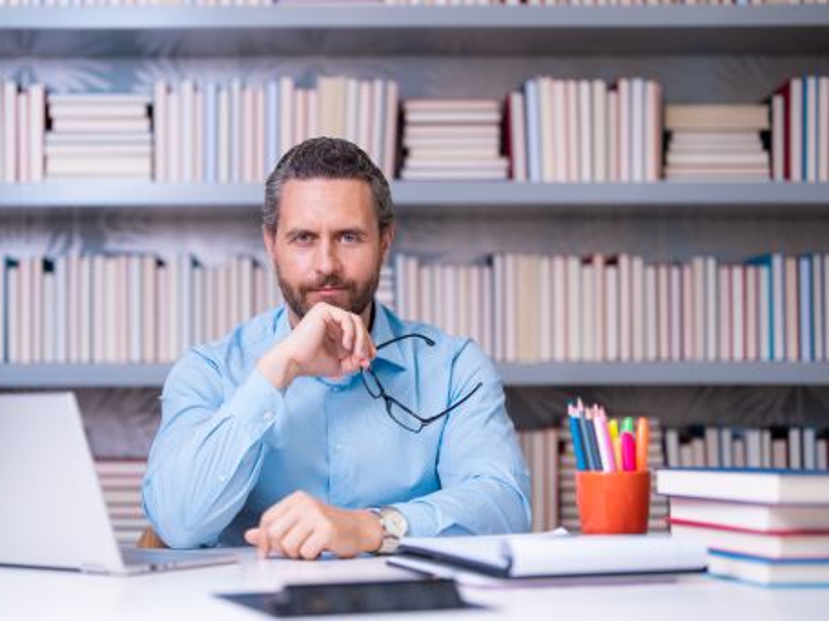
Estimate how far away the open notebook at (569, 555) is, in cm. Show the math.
Edge pixels: (399, 553), (706, 553)
Actual size across the line of sight ≈ 35.4 cm
Size in pixels = 706 − 399 = 307 px
Focal length ≈ 1910 px
Distance = focal length × actual size ÷ size in pixels = 1910 × 35.4 ÷ 307 = 220.2 cm
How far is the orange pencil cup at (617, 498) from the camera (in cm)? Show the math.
Edge pixels: (576, 502), (649, 502)
Actual size across the line of sight ≈ 9.6 cm
Size in pixels = 649 − 576 = 73 px
Distance = focal length × actual size ÷ size in pixels = 1910 × 9.6 ÷ 73 = 251.2 cm
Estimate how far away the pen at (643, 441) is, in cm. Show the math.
Edge pixels: (643, 417), (642, 471)
Actual size across the line of sight ≈ 7.2 cm
Size in pixels = √((643 − 642)² + (471 − 417)²) = 54 px
Distance = focal length × actual size ÷ size in pixels = 1910 × 7.2 ÷ 54 = 254.7 cm
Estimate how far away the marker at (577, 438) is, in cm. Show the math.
Edge pixels: (573, 404), (581, 471)
Actual size across the line of sight ≈ 8.8 cm
Size in pixels = √((581 − 573)² + (471 − 404)²) = 67 px
Distance = focal length × actual size ÷ size in pixels = 1910 × 8.8 ÷ 67 = 250.9 cm
